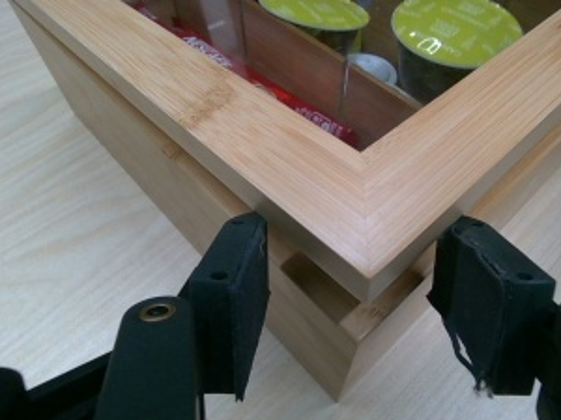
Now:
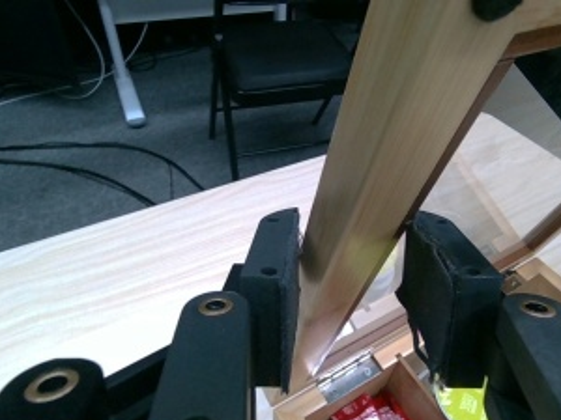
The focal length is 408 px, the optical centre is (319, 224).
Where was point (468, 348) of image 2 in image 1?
on the gripper
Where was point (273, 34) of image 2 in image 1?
out of view
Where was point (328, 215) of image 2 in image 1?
moved
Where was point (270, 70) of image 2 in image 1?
out of view
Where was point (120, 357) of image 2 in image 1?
out of view
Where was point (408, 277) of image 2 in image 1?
on the gripper
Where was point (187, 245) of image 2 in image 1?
out of view
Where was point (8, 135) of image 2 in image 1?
out of view
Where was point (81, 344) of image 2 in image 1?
out of view
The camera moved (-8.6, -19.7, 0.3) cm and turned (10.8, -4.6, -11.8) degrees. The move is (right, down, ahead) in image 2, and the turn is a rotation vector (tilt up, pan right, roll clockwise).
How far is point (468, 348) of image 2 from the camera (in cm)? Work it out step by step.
Match in image 1: it moves with the camera, so can't triangulate
Depth by eye ≈ 7.9 cm
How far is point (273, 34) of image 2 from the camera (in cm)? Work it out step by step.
Match in image 1: out of view, so can't triangulate
Depth by eye ≈ 127.6 cm
